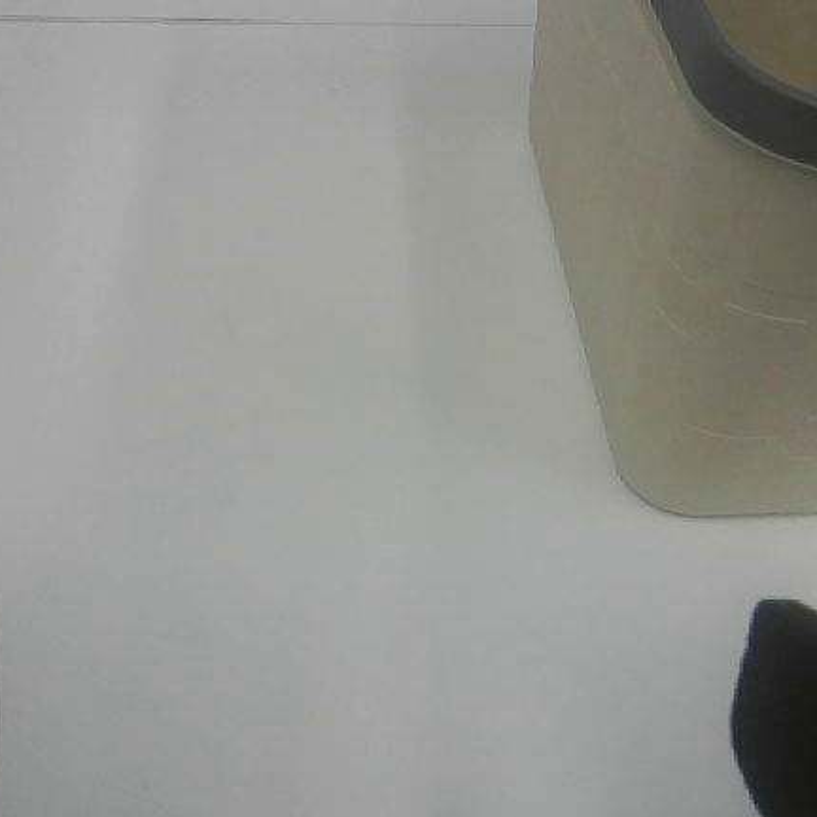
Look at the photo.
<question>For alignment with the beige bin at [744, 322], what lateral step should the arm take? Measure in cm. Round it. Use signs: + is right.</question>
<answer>13</answer>
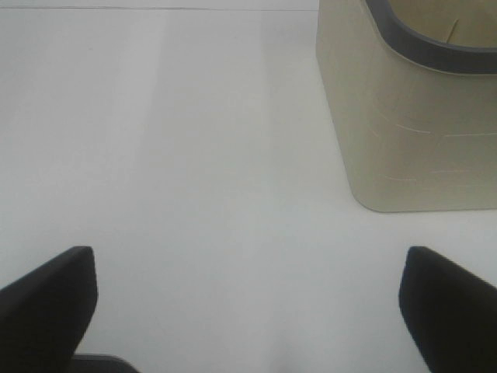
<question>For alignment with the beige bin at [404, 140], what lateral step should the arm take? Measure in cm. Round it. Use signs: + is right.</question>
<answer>13</answer>
